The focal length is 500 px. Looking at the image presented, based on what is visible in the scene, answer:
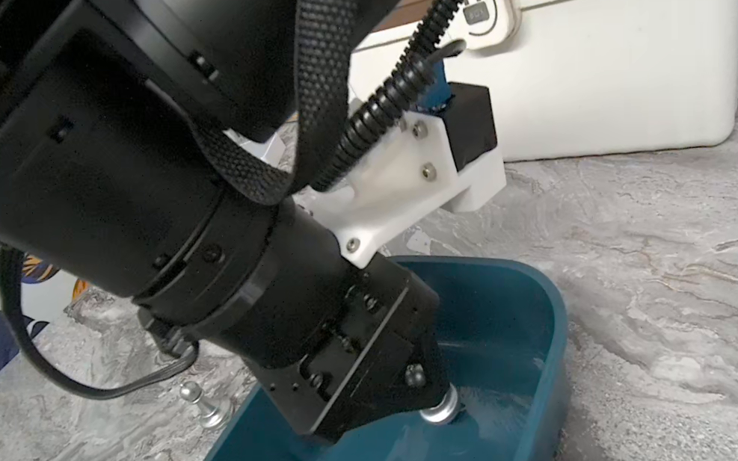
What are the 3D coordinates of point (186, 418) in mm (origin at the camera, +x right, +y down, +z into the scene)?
(-138, 139, 409)

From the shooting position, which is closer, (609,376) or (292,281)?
(292,281)

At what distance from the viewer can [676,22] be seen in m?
0.302

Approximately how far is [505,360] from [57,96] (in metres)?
0.239

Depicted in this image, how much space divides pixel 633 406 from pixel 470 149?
15.0 centimetres

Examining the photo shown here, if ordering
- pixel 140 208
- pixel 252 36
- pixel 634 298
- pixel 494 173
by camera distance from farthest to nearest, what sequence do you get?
1. pixel 634 298
2. pixel 494 173
3. pixel 140 208
4. pixel 252 36

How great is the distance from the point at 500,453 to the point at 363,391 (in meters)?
0.107

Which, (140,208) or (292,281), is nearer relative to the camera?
(140,208)

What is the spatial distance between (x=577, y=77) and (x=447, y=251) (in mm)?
156

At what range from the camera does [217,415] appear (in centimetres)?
39.0

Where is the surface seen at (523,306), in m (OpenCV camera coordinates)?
(0.086, 0.040, 0.267)

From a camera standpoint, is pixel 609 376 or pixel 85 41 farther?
pixel 609 376

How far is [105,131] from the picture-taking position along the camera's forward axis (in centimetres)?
15.8

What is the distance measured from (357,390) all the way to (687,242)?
23.9 centimetres

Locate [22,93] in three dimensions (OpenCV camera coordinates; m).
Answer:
(-0.083, -0.030, 0.146)

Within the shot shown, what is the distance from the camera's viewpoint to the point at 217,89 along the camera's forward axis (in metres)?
0.144

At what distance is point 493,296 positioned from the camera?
280mm

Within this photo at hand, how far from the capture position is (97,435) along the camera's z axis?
447 mm

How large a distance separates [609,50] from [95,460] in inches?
18.96

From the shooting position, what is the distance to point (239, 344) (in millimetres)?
193

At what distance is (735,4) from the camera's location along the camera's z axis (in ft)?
0.939

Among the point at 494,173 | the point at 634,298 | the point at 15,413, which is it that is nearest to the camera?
the point at 494,173

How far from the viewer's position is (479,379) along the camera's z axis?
11.48 inches
